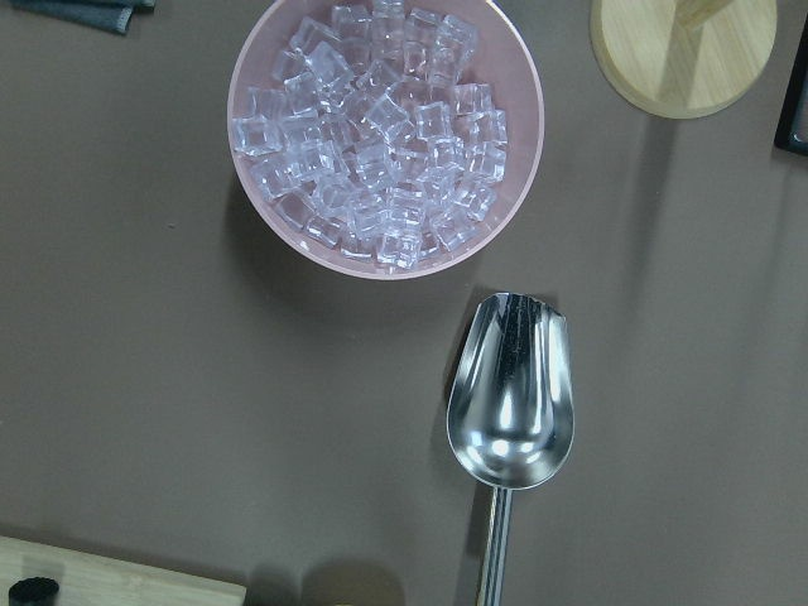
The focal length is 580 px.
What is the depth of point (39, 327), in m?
0.46
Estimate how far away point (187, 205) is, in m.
0.46
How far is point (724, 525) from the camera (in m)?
0.49
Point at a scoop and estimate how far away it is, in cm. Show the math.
Pixel: (509, 415)
Edge pixels: (452, 449), (568, 449)
Size in pixels = 568 - 452 = 116 px
True size ≈ 8.8 cm
Depth = focal length * true size / size in pixels = 580 * 8.8 / 116 = 44.0 cm
